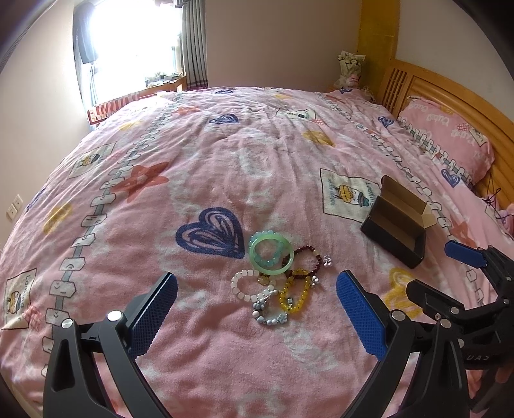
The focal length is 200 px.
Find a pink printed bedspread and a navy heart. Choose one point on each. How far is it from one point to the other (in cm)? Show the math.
Pink printed bedspread: pixel (297, 164), depth ~ 50.9 cm
Navy heart: pixel (217, 234), depth ~ 35.1 cm
Offset across the image ~ 25.2 cm
Depth offset = 50.9 - 35.1 = 15.8 cm
Total distance = sqrt(offset across the image**2 + depth offset**2) = sqrt(25.2**2 + 15.8**2) = 29.7 cm
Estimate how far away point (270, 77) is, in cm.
153.3
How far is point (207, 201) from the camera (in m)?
0.40
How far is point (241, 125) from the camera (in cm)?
68.0
